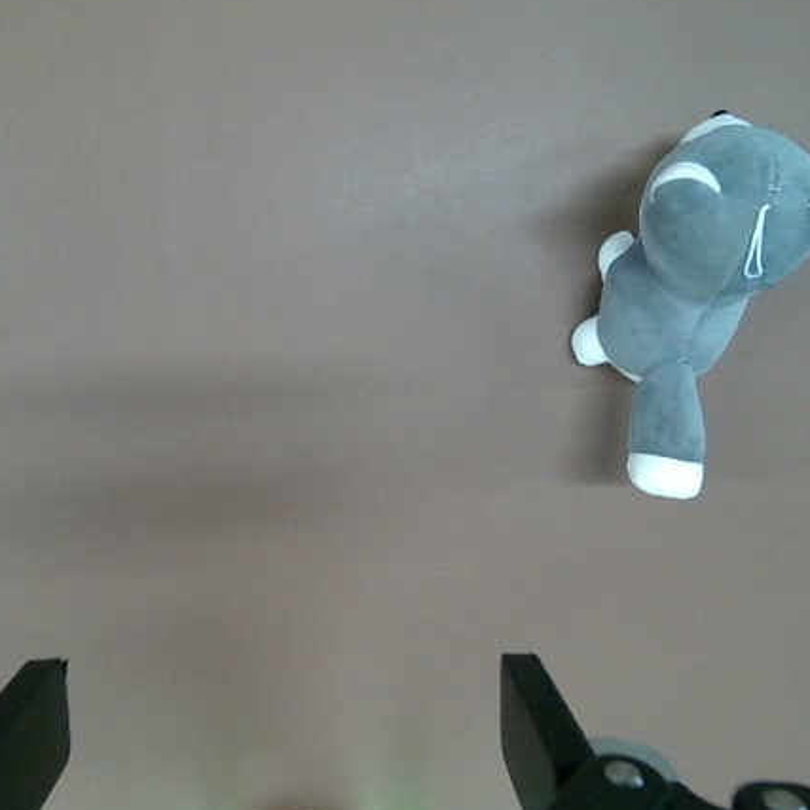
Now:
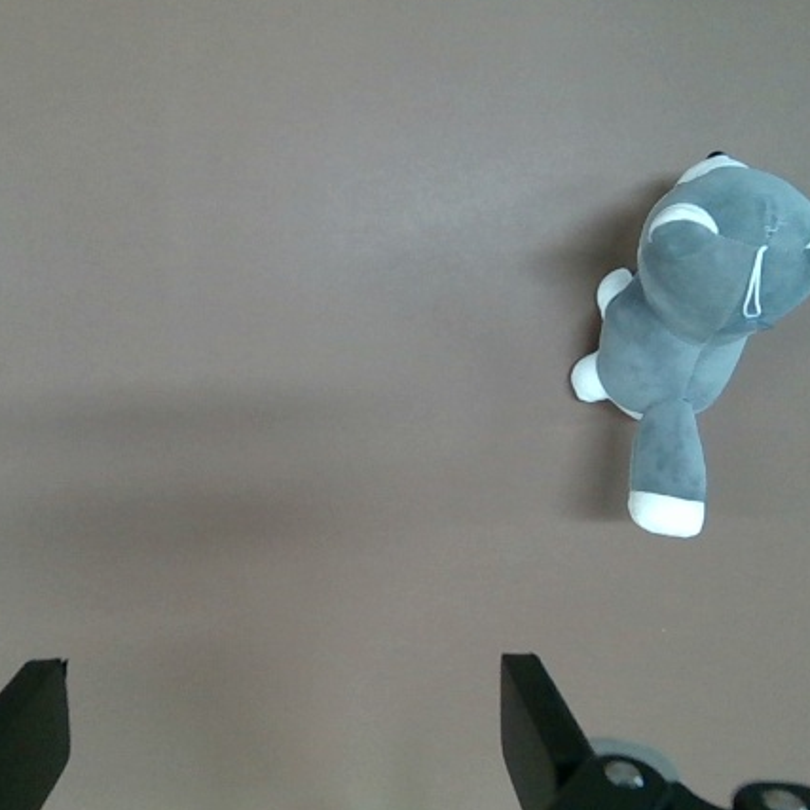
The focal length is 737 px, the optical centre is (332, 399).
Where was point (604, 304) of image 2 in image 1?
[605, 267]
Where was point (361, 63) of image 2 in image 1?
[361, 22]
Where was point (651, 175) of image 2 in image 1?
[654, 135]
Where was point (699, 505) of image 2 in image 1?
[697, 467]
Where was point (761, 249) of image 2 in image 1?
[764, 208]
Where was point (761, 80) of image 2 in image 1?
[767, 38]
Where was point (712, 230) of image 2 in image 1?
[714, 189]
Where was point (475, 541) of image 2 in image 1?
[475, 504]
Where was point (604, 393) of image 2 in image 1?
[604, 356]
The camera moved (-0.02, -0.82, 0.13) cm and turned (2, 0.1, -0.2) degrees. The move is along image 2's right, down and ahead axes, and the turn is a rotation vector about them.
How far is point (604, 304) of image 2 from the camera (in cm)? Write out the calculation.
Same point in image 1: (605, 267)
Lens distortion: small
Corrected for the turn = (605, 267) rotated by (-2, -0.1, 0.2) degrees = (602, 294)
Parallax in y = 294 − 304 = -10 px
Pixels from centre = 294 − 399 = -105 px
Depth = (focal length × move down − pixels from centre × move ahead) ÷ parallax = (737 × (-0.82) − (-105) × 0.13) ÷ (-10) = (-604.34 − (-13.65)) ÷ (-10) = -590.69 ÷ (-10) = 59.1 cm
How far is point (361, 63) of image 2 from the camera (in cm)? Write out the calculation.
Same point in image 1: (361, 22)
Lens distortion: small
Corrected for the turn = (361, 22) rotated by (-2, -0.1, 0.2) degrees = (360, 54)
Parallax in y = 54 − 63 = -9 px, too small to triangulate
Depth by eye ≈ 58.9 cm
